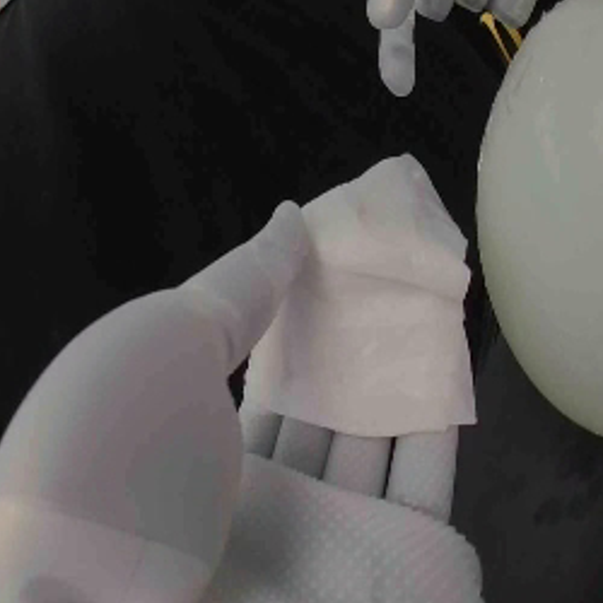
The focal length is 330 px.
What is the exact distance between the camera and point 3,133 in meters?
0.594

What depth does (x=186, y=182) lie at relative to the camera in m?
0.631

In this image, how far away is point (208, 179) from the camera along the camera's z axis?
0.638 m

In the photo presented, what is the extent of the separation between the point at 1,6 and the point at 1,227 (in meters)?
0.845

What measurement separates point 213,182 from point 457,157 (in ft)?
1.727

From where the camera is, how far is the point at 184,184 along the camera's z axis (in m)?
0.629

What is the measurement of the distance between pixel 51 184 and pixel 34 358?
1.092ft

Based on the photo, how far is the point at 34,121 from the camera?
0.612 metres

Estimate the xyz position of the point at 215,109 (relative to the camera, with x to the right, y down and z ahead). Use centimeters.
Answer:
(-17.5, -34.5, 67.4)

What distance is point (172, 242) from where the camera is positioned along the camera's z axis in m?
0.604

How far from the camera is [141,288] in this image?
1.898 feet

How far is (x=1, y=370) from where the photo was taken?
0.503m

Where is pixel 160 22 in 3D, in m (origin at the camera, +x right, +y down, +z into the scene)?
(-0.339, -0.614, 0.713)

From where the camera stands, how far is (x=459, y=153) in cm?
68.5

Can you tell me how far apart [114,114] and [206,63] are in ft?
0.803

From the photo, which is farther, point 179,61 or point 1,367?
point 179,61

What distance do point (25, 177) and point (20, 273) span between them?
0.690 feet

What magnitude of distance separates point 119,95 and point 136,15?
0.252m

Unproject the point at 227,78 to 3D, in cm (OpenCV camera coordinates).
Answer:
(-15.0, -42.1, 69.7)
